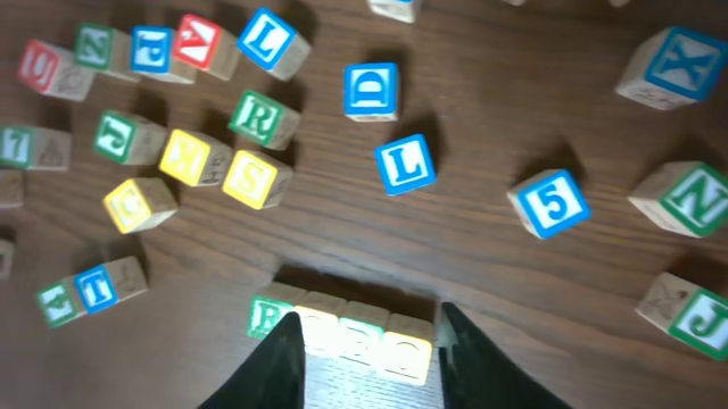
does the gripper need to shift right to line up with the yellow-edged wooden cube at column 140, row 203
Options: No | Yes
No
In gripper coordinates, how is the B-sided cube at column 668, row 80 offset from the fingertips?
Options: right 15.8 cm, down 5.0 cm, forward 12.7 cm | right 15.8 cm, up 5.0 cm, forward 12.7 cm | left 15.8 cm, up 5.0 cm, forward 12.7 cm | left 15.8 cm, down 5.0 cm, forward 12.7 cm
right 15.8 cm, up 5.0 cm, forward 12.7 cm
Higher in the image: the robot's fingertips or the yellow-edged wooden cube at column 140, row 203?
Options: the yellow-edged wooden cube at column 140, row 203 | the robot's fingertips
the yellow-edged wooden cube at column 140, row 203
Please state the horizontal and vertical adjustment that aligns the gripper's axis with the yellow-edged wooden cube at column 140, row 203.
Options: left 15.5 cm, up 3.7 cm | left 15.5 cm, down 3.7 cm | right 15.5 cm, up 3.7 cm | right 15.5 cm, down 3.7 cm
left 15.5 cm, down 3.7 cm
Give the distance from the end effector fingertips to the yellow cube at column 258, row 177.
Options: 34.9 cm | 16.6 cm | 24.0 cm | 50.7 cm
16.6 cm
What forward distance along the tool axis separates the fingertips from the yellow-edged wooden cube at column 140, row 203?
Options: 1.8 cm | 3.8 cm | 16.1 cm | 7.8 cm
16.1 cm
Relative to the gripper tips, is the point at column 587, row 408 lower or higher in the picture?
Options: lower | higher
lower
